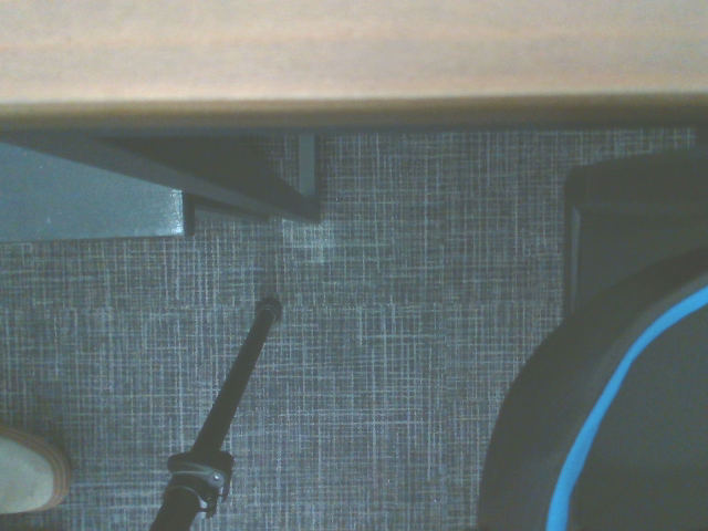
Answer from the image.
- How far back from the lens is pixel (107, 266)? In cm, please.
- 51.2 cm.
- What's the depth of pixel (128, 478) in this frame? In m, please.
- 0.527 m.
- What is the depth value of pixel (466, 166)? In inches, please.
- 19.8 in.
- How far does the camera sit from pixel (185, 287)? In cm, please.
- 51.4 cm.
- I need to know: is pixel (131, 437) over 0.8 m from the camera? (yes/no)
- No.
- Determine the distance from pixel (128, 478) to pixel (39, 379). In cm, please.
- 10.3 cm.
